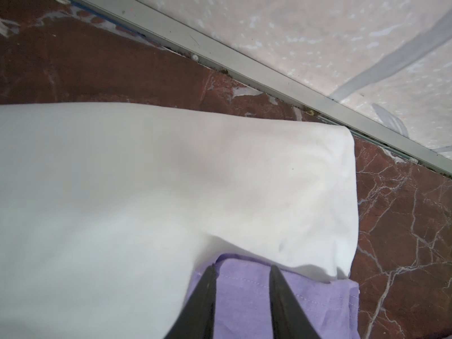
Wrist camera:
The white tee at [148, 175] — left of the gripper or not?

yes

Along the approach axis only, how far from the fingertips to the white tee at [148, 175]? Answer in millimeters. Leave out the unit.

50

